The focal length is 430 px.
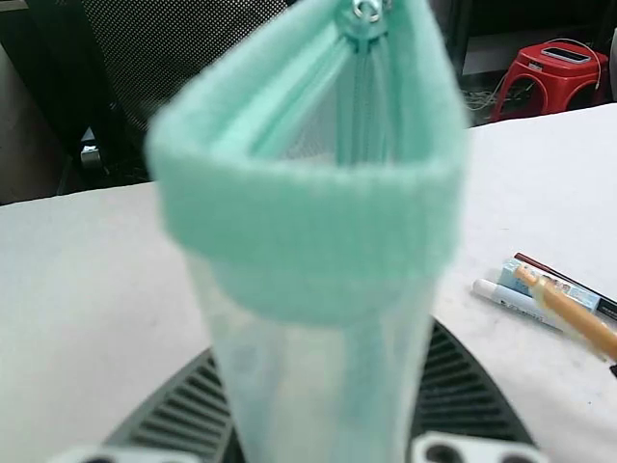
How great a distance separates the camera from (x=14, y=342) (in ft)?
0.944

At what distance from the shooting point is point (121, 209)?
15.11 inches

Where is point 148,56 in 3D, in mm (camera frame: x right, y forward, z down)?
(-238, 654, -259)

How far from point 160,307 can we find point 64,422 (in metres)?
0.085

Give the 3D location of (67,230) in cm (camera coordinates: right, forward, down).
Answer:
(-20.4, 37.0, 0.0)

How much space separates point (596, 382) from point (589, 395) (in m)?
0.010

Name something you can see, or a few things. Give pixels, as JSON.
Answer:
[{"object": "red stool", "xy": [559, 72]}, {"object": "pouch", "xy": [308, 242]}]

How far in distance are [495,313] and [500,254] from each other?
2.09 inches

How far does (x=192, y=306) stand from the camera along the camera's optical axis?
297mm

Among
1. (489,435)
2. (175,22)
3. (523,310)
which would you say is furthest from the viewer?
(175,22)

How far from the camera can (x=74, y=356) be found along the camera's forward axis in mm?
276

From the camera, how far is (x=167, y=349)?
0.273 meters

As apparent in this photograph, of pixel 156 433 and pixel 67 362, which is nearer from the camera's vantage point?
pixel 156 433

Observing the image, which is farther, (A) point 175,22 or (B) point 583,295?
(A) point 175,22

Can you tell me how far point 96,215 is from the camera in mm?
380

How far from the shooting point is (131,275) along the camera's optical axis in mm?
324

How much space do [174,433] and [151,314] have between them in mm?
203

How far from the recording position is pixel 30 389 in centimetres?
26.1
